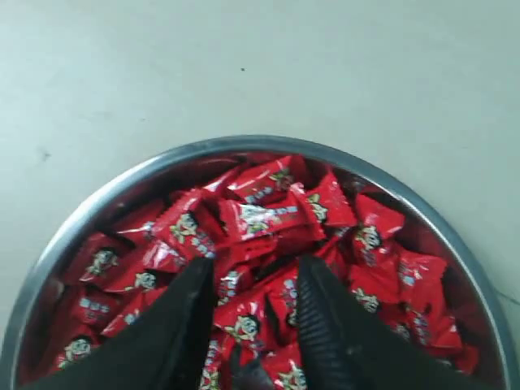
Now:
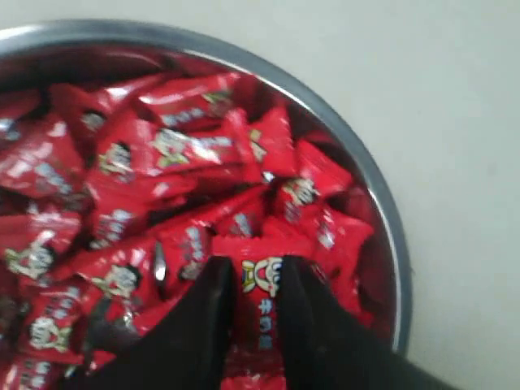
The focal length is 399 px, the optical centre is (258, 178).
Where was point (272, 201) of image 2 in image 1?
[351, 250]
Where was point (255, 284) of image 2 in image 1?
hidden
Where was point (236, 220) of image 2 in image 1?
hidden
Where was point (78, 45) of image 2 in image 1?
[181, 164]
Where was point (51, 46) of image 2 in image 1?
[165, 168]
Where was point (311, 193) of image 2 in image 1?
[377, 237]
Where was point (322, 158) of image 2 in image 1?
[379, 205]
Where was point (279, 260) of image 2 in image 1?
moved
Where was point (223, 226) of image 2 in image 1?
hidden
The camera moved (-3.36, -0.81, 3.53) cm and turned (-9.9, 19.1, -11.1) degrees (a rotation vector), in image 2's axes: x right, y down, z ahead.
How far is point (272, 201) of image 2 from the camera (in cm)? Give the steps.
Same point in image 1: (351, 250)
Lens distortion: small
Corrected for the turn = (351, 250) rotated by (9.9, -19.1, 11.1) degrees = (208, 183)
Parallax in x = 208 − 272 = -64 px
Pixels from centre = 208 − 258 = -50 px
Depth = (focal length × move right − pixels from centre × move ahead) ÷ parallax = (399 × (-3.36) − (-50) × 3.53) ÷ (-64) = (-1340.64 − (-176.5)) ÷ (-64) = -1164.14 ÷ (-64) = 18.2 cm
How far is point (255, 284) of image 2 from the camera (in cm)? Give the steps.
Same point in image 1: hidden, so can't triangulate
Estimated depth ≈ 11.0 cm
